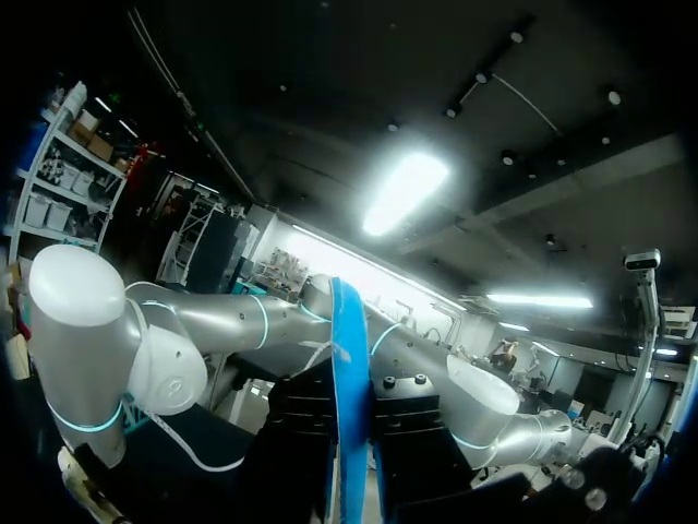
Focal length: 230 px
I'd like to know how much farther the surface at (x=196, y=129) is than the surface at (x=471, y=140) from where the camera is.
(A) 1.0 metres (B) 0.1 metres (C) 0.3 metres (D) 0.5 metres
(A) 1.0 metres
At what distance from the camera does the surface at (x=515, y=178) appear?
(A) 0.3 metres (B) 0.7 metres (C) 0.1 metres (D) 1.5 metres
(D) 1.5 metres
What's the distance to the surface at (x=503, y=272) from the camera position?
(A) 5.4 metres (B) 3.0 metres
(B) 3.0 metres
